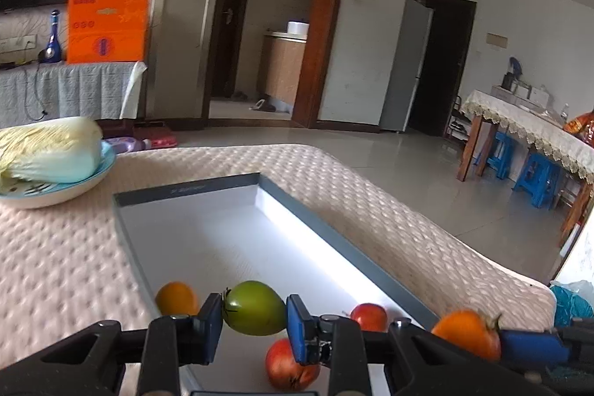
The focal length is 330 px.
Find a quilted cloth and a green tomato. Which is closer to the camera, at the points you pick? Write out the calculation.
Quilted cloth: at (15, 280), depth ≈ 23.0 cm
Green tomato: at (255, 308), depth ≈ 14.2 cm
Depths: 14.2 < 23.0
Closer to the camera: green tomato
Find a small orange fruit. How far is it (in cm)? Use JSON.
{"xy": [176, 298], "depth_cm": 21.3}
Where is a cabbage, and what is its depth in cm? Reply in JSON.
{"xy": [37, 155], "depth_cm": 32.6}
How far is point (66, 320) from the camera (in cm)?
21.1
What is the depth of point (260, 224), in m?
0.361
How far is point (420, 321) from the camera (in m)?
0.222
